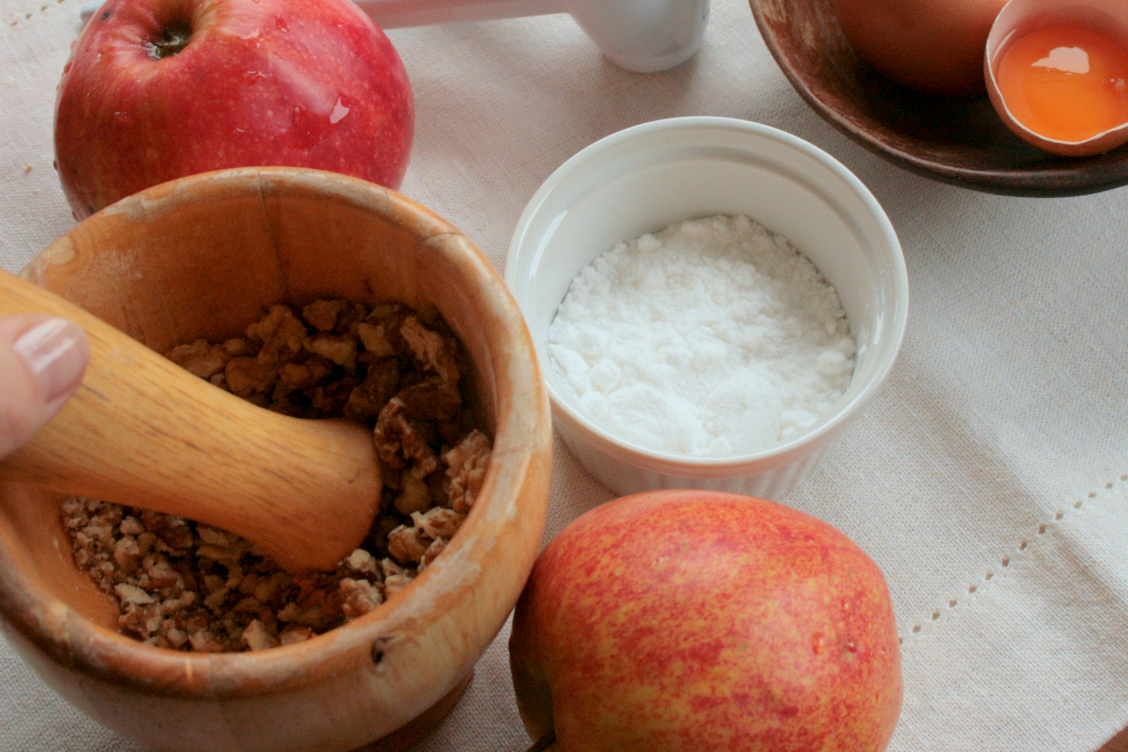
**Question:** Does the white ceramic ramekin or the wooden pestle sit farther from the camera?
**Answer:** the white ceramic ramekin

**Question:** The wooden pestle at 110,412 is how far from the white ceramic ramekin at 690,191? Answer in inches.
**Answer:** approximately 6.9 in

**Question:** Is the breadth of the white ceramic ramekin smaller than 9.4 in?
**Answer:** yep

